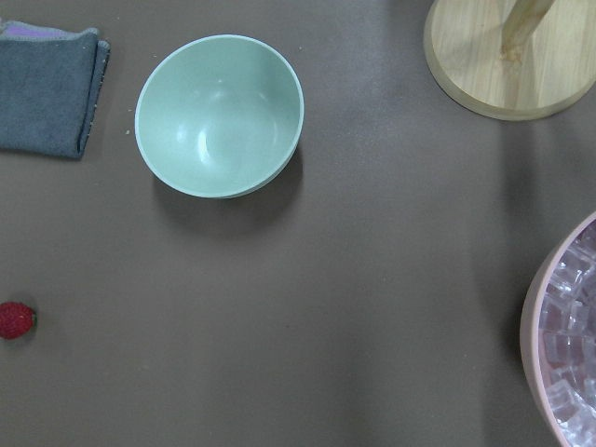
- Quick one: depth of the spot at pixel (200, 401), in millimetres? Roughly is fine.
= 350
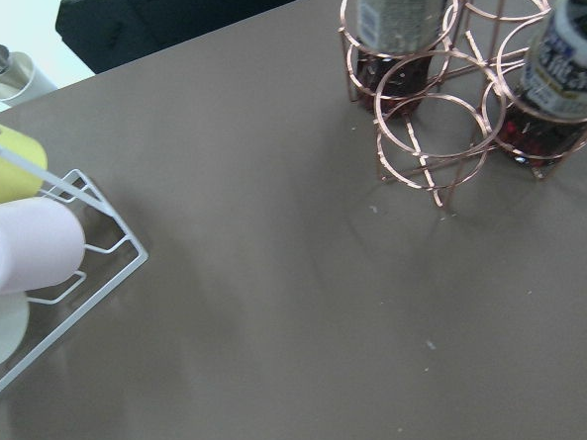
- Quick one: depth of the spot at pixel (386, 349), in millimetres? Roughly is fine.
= 386
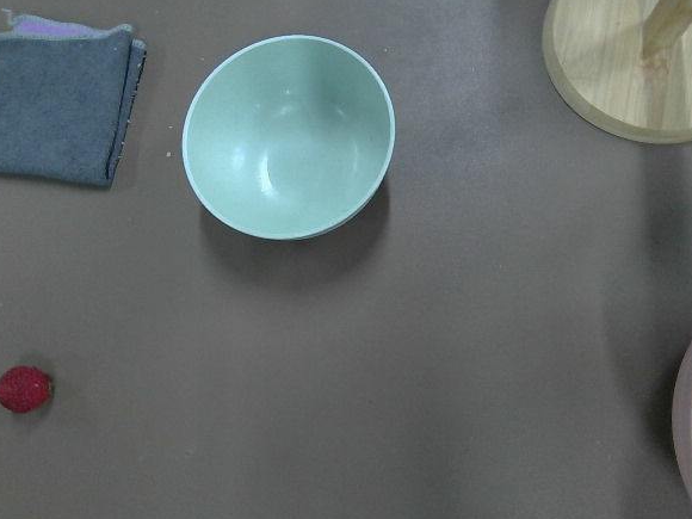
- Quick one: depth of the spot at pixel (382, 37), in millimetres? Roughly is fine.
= 406
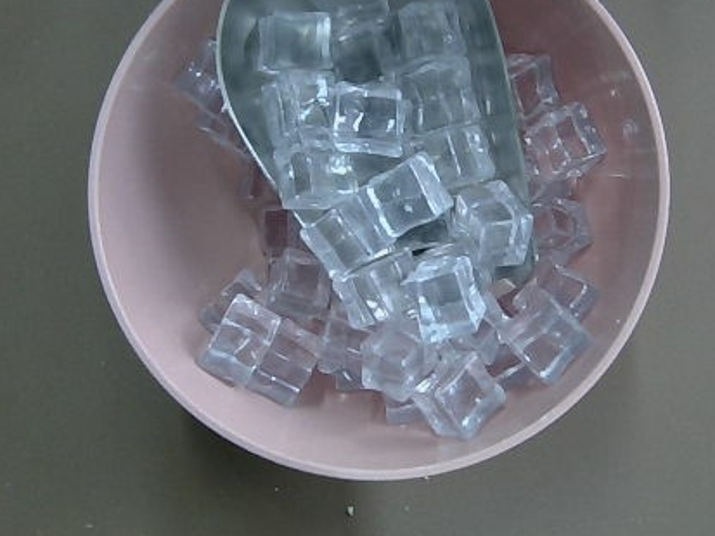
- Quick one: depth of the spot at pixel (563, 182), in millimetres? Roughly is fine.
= 318
